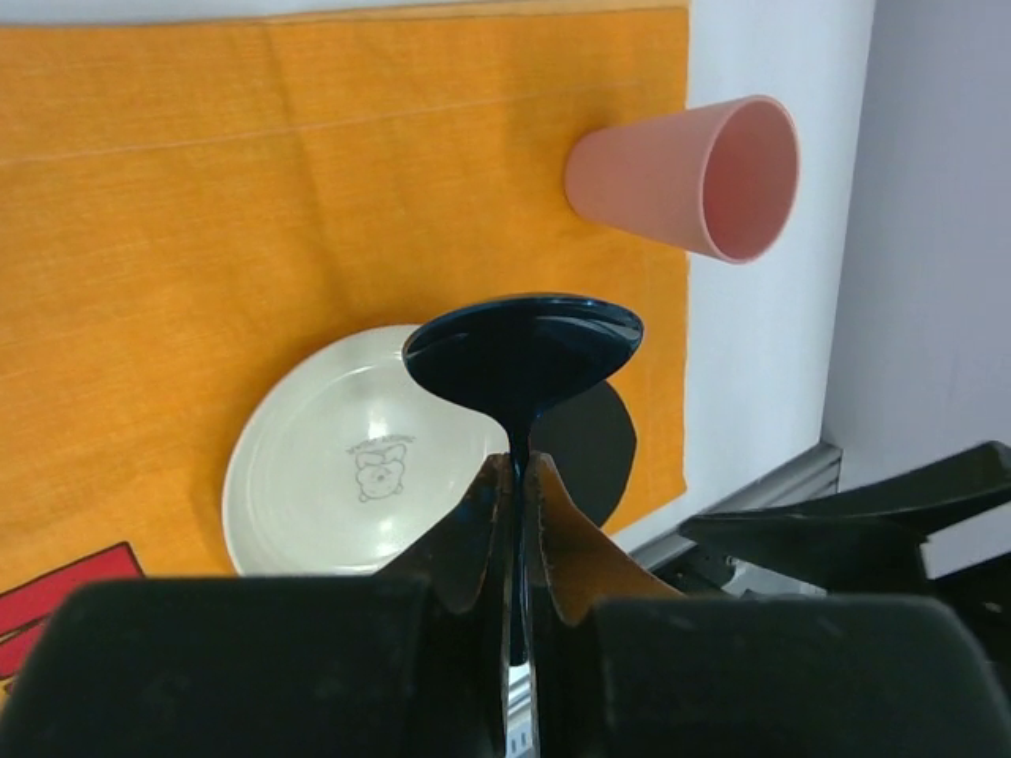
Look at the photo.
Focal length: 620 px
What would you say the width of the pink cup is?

Approximately 7.7 cm.

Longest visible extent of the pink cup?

Approximately 13.5 cm.

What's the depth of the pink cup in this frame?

Approximately 31.1 cm.

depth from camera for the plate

Approximately 38.0 cm.

